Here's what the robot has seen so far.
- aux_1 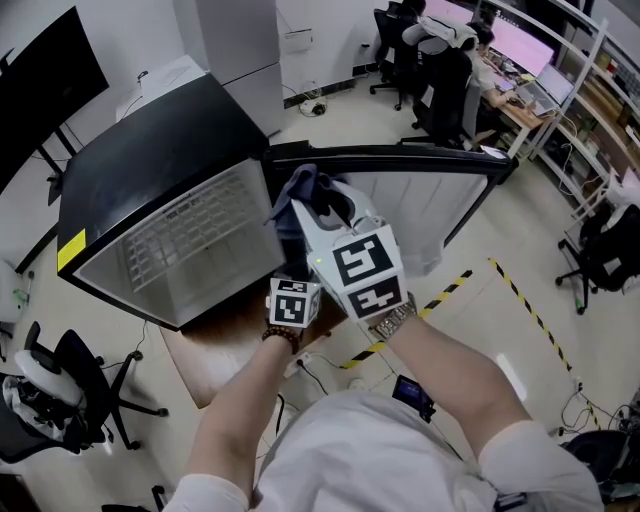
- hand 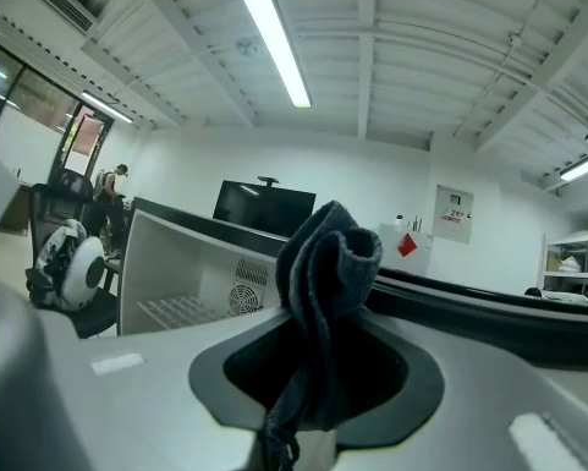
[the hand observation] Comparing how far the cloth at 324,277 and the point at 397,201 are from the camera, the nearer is the cloth at 324,277.
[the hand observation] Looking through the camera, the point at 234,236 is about 23.4 cm away.
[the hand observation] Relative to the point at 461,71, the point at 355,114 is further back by 113.7 cm.
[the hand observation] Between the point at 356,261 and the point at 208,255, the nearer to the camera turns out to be the point at 356,261.
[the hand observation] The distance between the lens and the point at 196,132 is 307.7 cm.
